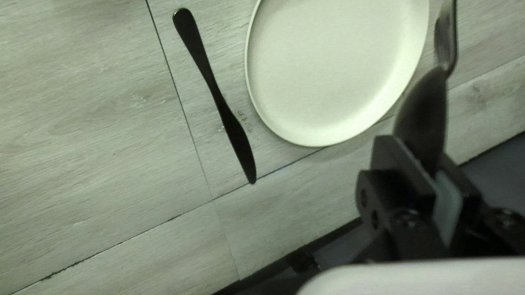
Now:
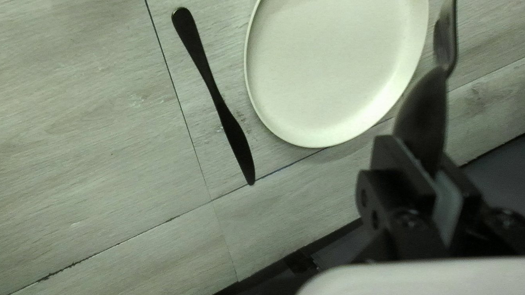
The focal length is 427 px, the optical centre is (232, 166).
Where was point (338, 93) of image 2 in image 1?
[338, 92]
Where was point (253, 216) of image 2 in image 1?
[254, 215]
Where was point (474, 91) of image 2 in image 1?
[475, 89]
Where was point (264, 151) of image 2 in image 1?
[265, 150]
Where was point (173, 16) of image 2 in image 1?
[174, 17]
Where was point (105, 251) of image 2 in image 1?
[108, 250]
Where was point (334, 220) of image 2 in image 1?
[335, 218]
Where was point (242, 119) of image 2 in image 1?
[243, 118]
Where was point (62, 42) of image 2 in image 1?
[64, 44]
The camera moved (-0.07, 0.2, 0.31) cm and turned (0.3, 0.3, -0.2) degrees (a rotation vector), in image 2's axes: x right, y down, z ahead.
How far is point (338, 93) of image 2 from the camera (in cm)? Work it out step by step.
Match in image 1: (338, 92)
Lens distortion: small
Without the rotation = (338, 92) rotated by (-0.3, -0.3, 0.2) degrees = (336, 95)
Parallax in x = 336 - 338 = -2 px, too small to triangulate
Estimated depth ≈ 54.5 cm
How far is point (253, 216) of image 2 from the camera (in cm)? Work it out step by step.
Match in image 1: (254, 215)
Lens distortion: small
Without the rotation = (254, 215) rotated by (-0.3, -0.3, 0.2) degrees = (252, 217)
Parallax in x = 252 - 253 = -1 px, too small to triangulate
Estimated depth ≈ 58.9 cm
